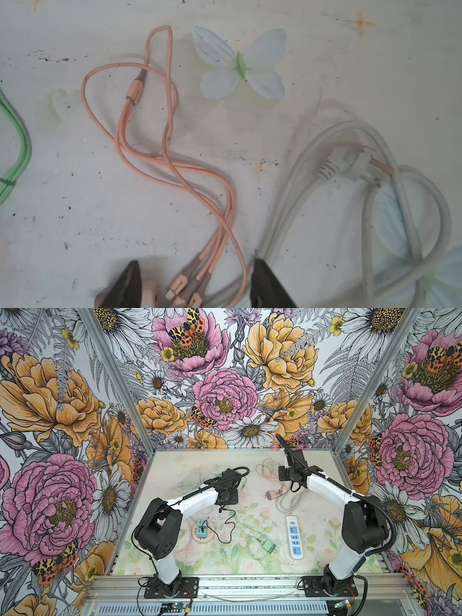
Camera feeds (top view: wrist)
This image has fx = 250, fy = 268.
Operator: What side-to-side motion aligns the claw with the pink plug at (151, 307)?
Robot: 3.4 cm left.
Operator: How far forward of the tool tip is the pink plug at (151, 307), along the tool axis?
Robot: Approximately 5.5 cm.
